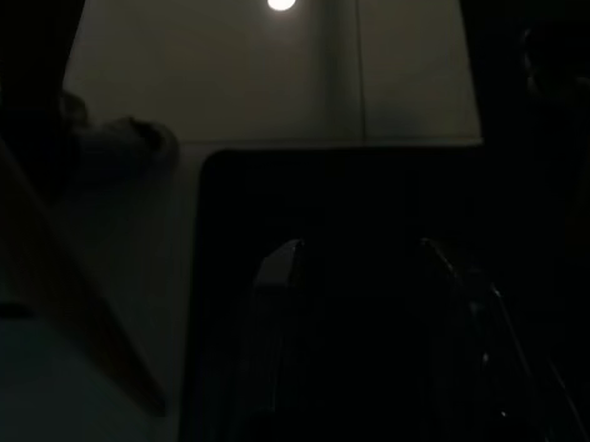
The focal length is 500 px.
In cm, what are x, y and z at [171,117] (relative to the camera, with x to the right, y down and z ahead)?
(-21.5, -18.3, 89.3)

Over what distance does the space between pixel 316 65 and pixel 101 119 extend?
0.394 metres

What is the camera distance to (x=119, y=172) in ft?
2.706

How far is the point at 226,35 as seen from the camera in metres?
0.942

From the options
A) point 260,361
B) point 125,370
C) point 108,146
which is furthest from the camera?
point 108,146

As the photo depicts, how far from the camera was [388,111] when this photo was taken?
0.863m

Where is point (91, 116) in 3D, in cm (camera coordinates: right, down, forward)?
(-35.7, -18.6, 90.2)

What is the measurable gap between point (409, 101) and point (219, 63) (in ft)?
1.163

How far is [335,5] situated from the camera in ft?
3.105

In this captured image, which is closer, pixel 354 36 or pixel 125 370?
pixel 125 370

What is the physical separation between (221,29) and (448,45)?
42.6 centimetres

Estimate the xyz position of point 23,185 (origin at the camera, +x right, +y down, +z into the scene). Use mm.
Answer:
(-173, -23, 330)

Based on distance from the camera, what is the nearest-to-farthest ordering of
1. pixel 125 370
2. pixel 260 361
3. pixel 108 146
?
pixel 260 361, pixel 125 370, pixel 108 146

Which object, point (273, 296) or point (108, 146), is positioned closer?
point (273, 296)

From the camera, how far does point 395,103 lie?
86.7 centimetres

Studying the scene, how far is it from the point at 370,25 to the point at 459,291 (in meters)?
0.932

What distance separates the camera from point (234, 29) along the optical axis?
0.947 meters

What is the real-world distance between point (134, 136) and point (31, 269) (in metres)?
0.504

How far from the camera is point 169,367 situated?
0.755 meters

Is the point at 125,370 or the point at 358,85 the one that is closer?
the point at 125,370

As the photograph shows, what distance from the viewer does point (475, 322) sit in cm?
7.6

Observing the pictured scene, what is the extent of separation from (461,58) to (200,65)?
18.86 inches

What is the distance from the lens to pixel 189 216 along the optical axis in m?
0.830
